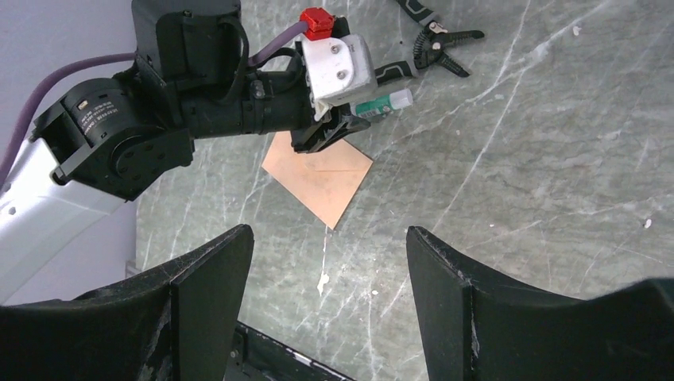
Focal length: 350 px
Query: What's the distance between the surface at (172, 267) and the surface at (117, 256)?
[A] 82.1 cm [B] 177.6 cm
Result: A
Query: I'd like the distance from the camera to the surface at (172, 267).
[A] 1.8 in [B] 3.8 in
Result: B
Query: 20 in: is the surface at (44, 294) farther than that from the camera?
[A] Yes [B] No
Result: A
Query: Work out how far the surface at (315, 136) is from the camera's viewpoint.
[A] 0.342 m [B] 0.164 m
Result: A
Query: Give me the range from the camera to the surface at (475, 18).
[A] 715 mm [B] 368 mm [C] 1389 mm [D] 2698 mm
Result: B
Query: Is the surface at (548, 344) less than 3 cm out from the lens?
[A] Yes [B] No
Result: B
